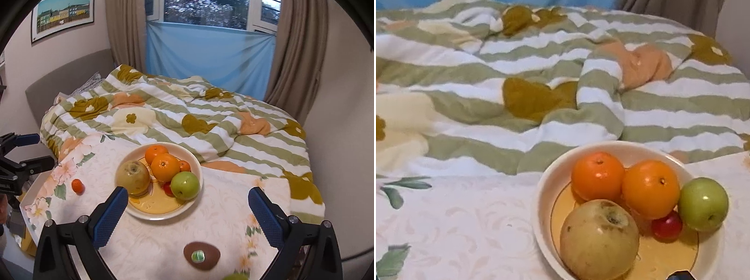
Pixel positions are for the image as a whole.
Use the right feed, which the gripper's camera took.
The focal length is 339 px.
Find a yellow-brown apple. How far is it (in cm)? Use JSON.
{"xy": [599, 240], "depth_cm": 26.4}
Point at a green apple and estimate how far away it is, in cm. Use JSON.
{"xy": [703, 203], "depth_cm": 28.4}
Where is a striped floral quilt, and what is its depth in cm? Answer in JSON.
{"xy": [416, 103], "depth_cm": 71.0}
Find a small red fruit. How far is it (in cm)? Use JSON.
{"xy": [666, 226], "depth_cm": 31.4}
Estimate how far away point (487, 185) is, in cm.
38.8
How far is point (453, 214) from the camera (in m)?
0.36
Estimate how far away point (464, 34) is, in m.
0.96
